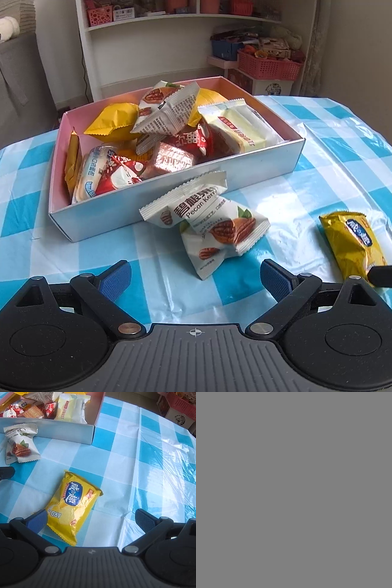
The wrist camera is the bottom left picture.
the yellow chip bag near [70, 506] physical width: 5.2 cm.
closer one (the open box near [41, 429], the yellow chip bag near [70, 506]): The yellow chip bag.
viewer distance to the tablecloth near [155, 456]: 25.2 cm.
